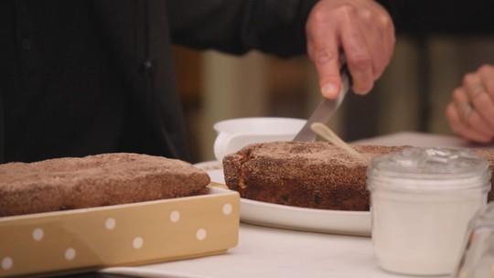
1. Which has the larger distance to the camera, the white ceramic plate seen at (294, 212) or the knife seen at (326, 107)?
knife
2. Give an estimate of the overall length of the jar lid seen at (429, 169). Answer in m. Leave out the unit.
0.10
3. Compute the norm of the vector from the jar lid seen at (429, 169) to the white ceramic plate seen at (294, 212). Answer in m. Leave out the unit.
0.17
